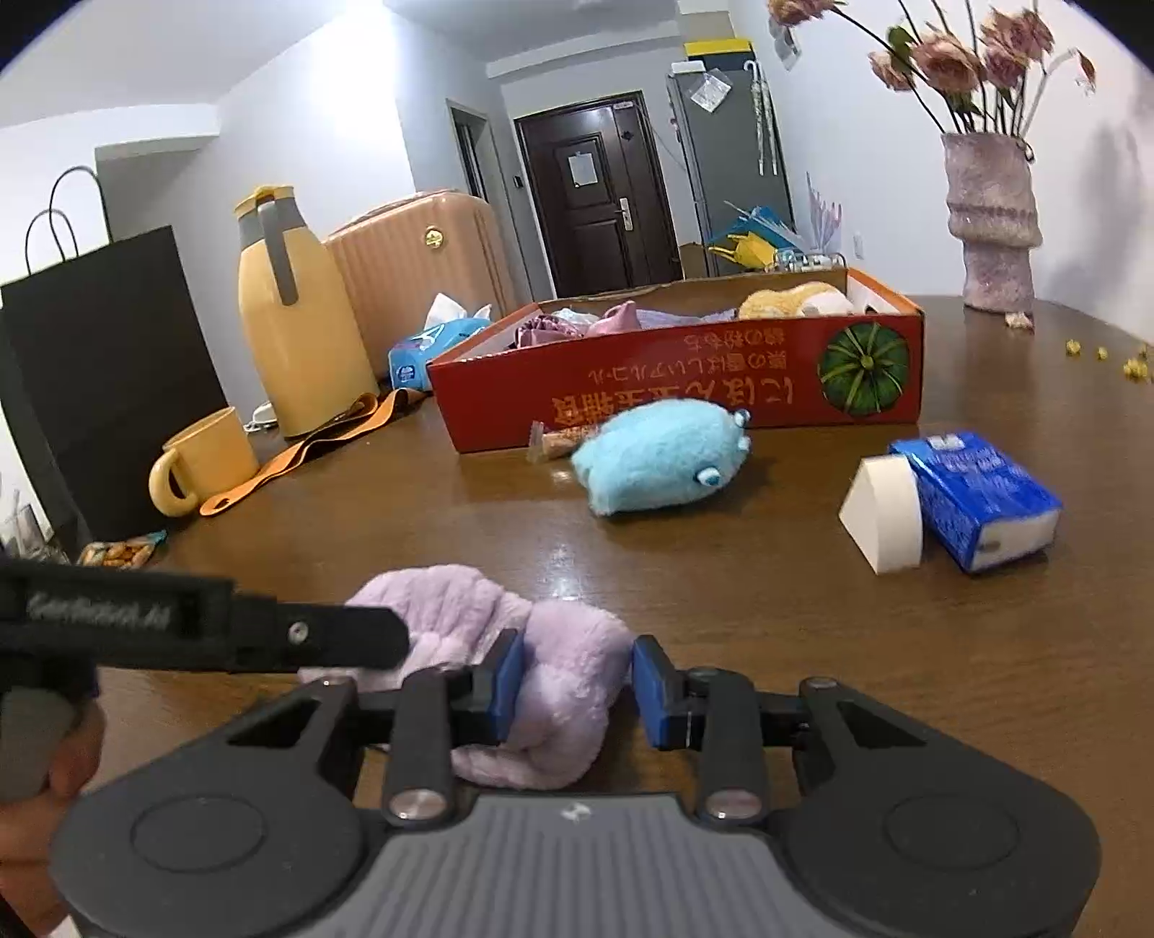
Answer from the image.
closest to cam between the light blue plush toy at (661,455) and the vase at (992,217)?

The light blue plush toy

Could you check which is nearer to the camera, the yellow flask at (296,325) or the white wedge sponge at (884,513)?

The white wedge sponge

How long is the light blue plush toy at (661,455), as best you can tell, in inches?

3.6 inches

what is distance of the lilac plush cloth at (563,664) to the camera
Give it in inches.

5.3 inches

